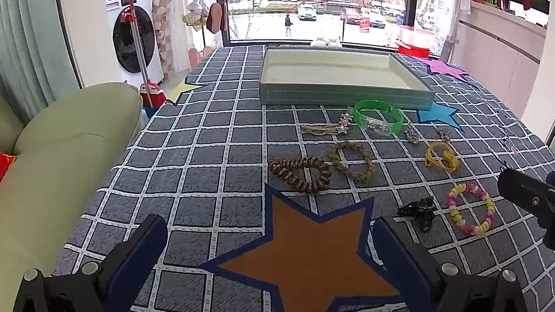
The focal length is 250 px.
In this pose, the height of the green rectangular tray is 0.035 meters.
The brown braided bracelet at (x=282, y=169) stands 0.019 meters high.
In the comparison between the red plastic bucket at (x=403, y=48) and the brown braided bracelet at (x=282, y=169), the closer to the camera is the brown braided bracelet.
